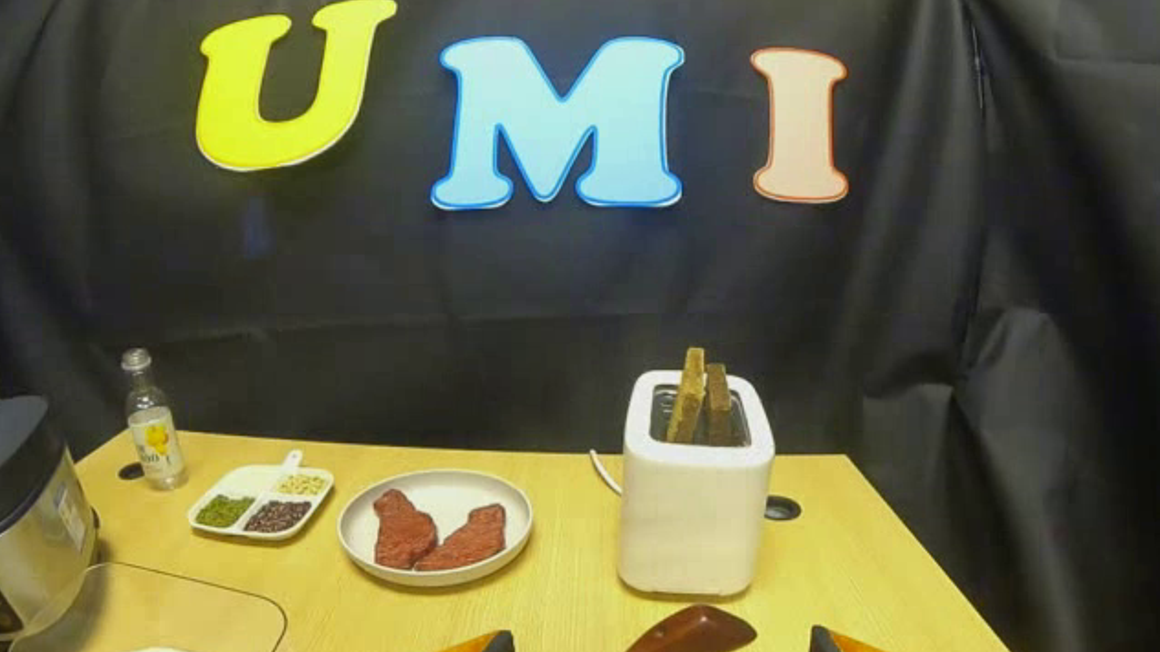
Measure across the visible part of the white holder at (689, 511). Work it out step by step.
Physical size ≈ 11.3 cm
Edges: (624, 479), (769, 487)
Apparent size = sqrt((769 - 624)^2 + (487 - 479)^2) = 145 px
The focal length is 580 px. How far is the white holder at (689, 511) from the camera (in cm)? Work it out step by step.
Depth = focal length * physical size / apparent size = 580 * 11.3 / 145 = 45.2 cm
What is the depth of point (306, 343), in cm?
77.9
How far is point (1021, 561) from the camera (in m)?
0.708
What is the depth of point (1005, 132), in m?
0.745
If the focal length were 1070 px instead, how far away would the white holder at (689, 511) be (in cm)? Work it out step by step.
Depth = focal length * physical size / apparent size = 1070 * 11.3 / 145 = 83.4 cm
